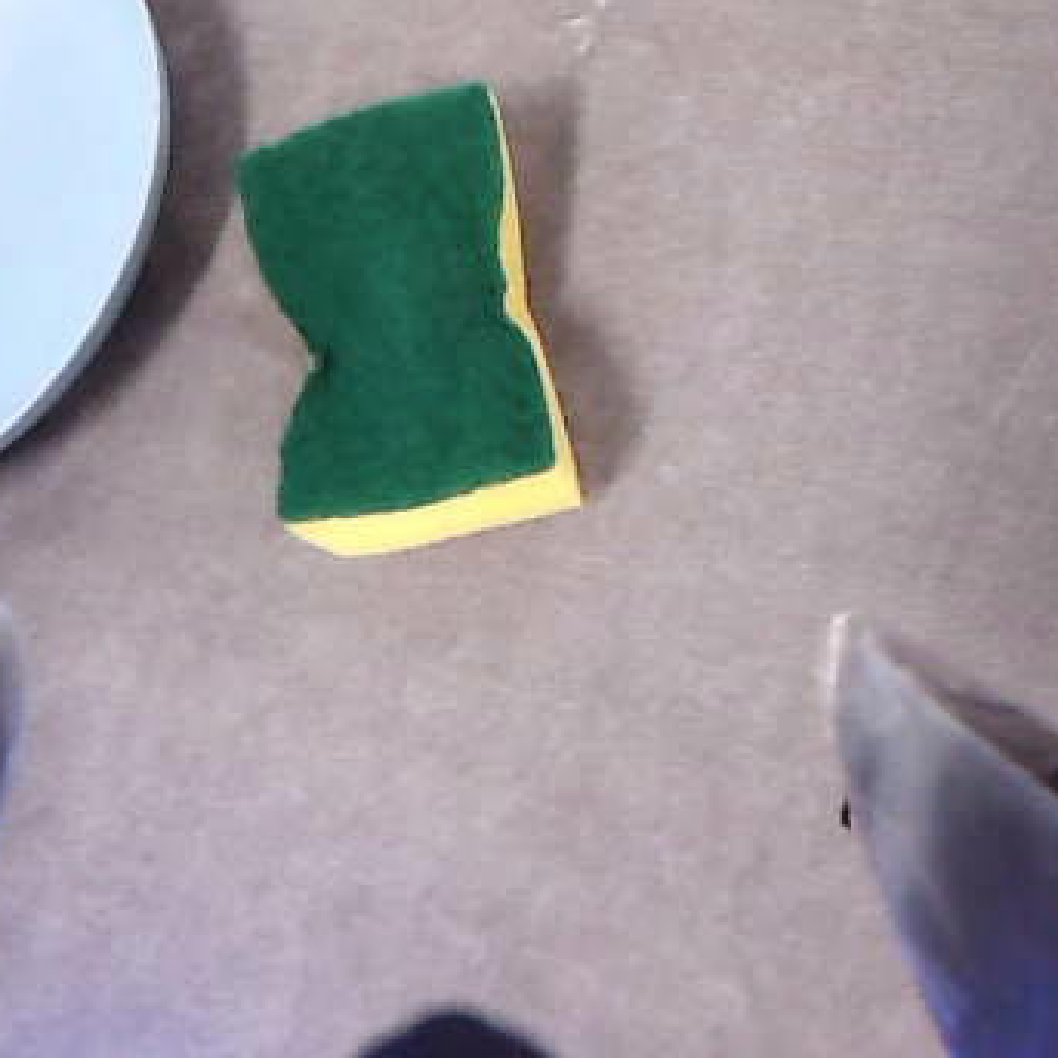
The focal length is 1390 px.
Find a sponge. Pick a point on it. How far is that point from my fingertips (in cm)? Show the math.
Where the fingertips would meet: at (430, 655), depth ≈ 13.4 cm
Sponge: at (424, 436), depth ≈ 30.9 cm
Ahead = object depth - fingertip depth = 30.9 - 13.4 = 17.5 cm
Right of the fingertips ≈ -0.2 cm
Down from the fingertips ≈ -1.5 cm
Straight-line distance = √(ahead² + right² + down²) = √(17.5² + (-0.2)² + (-1.5)²) = 17.6 cm
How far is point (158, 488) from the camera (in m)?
0.369
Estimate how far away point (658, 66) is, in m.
0.351
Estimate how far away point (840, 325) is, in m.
0.317
